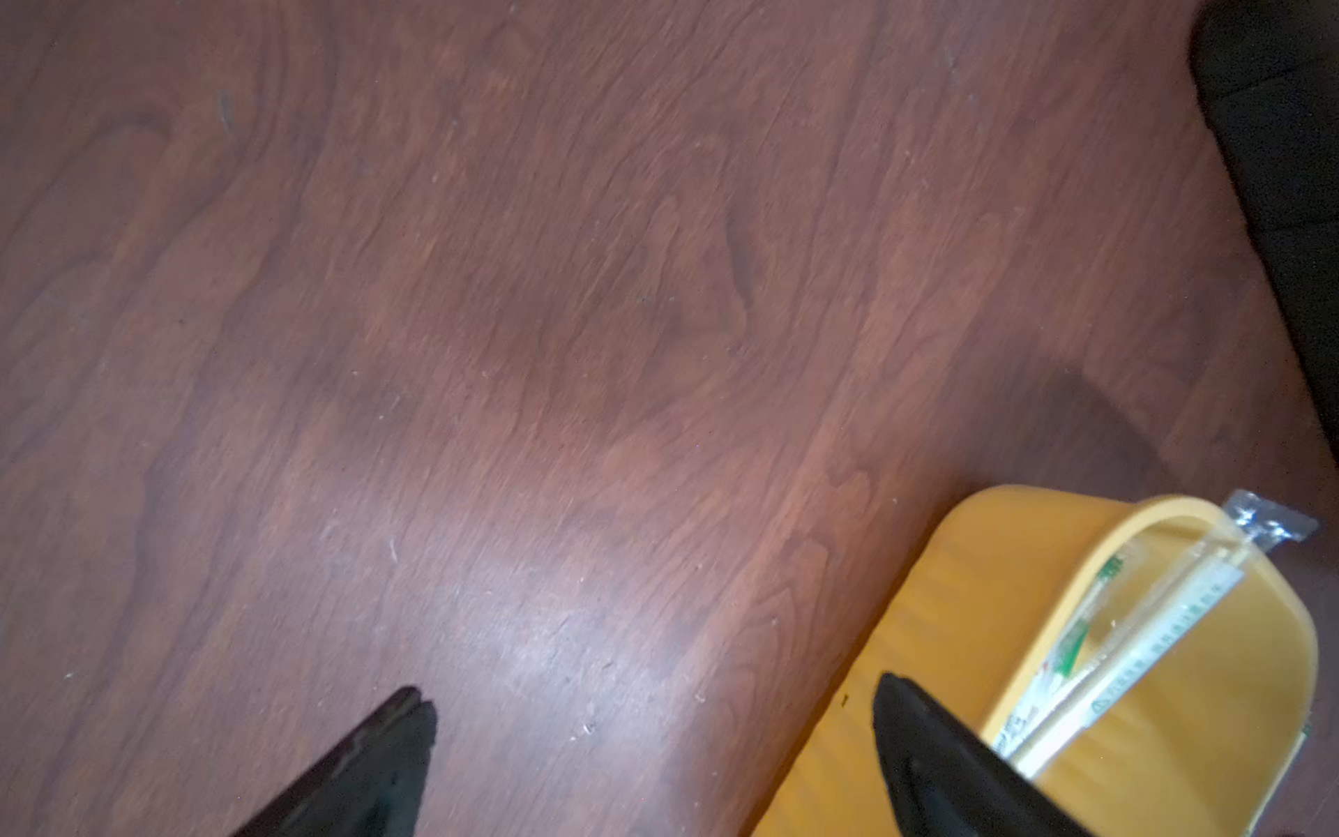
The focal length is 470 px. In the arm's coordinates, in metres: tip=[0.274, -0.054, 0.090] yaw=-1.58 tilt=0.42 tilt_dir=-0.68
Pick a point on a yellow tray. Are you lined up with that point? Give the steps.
Yellow tray: at (1178, 765)
Going straight down, the gripper lands at: (605, 542)
Error right in the picture ≈ 0.246 m
Error up in the picture ≈ -0.105 m
Picture right, in the arm's axes = (cos(yaw), sin(yaw)) = (cos(-1.58), sin(-1.58)) = (-0.009, -1.000)
Picture up, in the arm's axes = (-sin(yaw), cos(yaw)) = (1.000, -0.009)
Move = error right · picture right + error up · picture up = 0.246 · (-0.009, -1.000) + (-0.105) · (1.000, -0.009) = (-0.107, -0.245) m
Target = tip + move = (0.274, -0.054) + (-0.107, -0.245) = (0.167, -0.299) m
Length of the move = √((-0.107)² + (-0.245)²) = 0.267 m
Lined up (within 0.02 m)? 0.267 ≥ 0.02, so no
